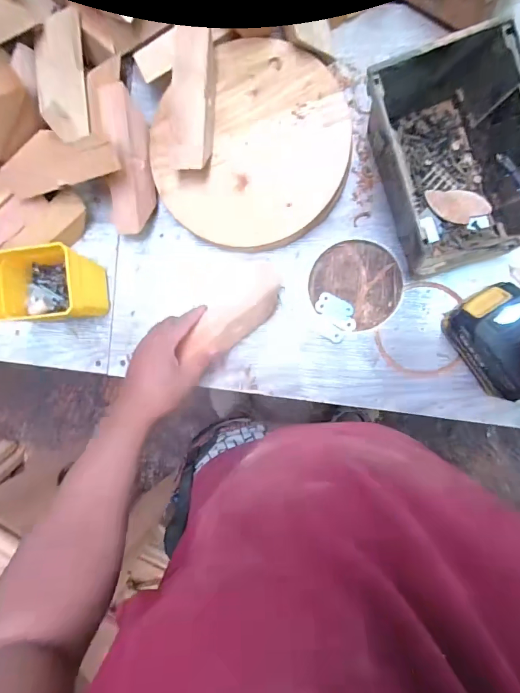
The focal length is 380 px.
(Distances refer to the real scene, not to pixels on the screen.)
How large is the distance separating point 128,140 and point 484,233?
0.426m

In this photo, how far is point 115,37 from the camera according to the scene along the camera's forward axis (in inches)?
18.36

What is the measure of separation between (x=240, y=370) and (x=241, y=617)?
1.103ft

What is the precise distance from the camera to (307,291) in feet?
1.582

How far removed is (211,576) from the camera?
0.639 feet

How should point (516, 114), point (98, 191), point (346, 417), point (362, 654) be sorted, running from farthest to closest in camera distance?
point (346, 417) → point (98, 191) → point (516, 114) → point (362, 654)

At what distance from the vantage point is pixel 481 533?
0.688 ft

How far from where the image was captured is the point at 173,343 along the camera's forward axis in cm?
43.5

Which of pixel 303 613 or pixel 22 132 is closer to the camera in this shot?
pixel 303 613

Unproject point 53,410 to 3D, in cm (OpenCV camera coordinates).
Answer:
(-78.9, 24.5, 145.7)

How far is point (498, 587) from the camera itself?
175 mm

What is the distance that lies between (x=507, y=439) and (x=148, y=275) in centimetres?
124.9

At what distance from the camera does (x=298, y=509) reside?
9.28 inches

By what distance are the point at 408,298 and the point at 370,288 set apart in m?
0.047

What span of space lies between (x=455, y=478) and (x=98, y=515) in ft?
1.001

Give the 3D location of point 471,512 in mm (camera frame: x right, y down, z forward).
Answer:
(127, 100, 229)

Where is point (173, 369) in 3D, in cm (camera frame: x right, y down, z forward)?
(-9.7, 2.6, 42.9)

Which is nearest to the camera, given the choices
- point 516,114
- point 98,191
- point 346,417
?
point 516,114

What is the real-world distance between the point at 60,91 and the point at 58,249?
0.600 feet

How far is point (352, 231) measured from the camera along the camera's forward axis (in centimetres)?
47.2

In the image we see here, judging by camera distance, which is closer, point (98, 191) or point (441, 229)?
point (441, 229)

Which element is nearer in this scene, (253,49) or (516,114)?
(516,114)

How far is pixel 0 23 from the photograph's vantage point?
43.9 cm
